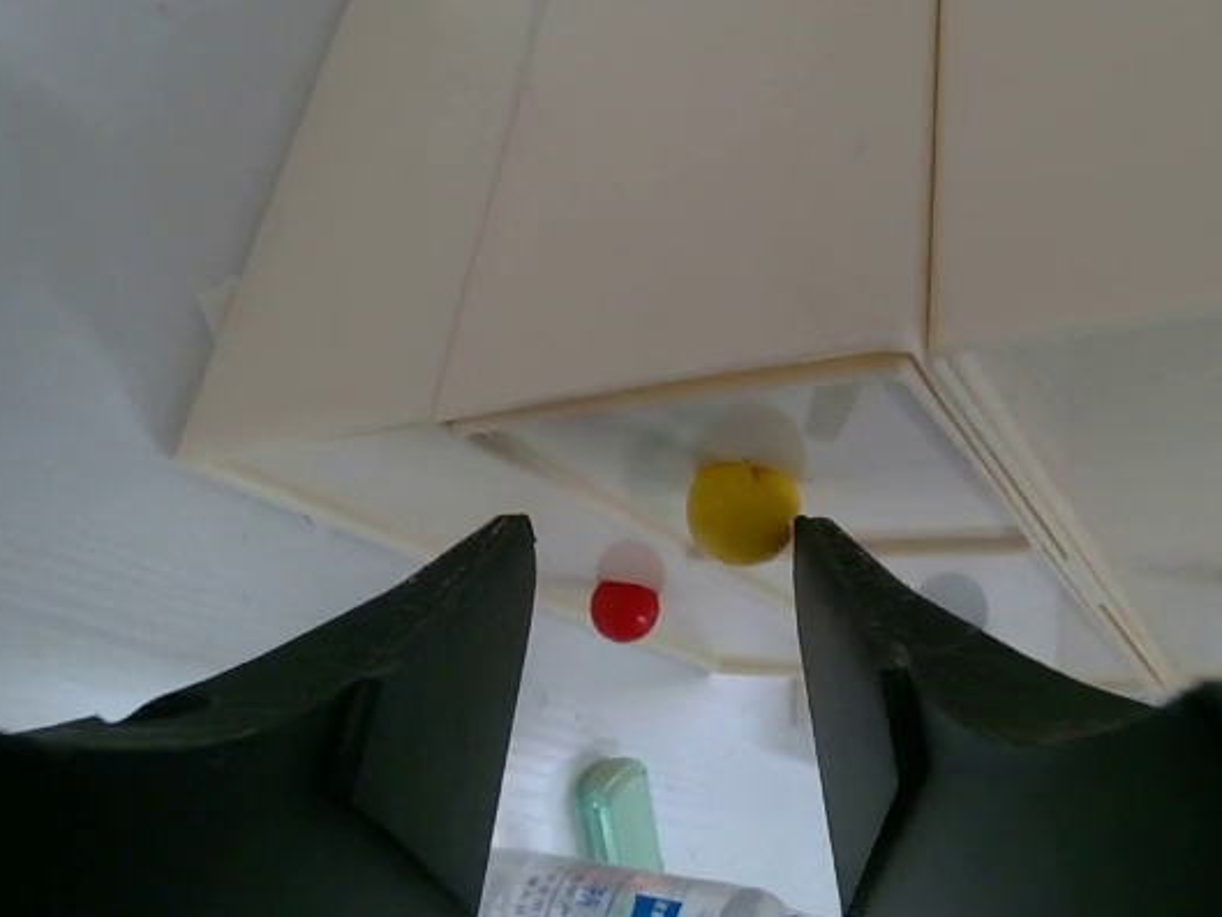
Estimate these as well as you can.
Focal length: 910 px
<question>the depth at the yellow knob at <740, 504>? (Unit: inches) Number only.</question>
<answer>5.8</answer>
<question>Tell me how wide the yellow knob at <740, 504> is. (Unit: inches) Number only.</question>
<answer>0.7</answer>
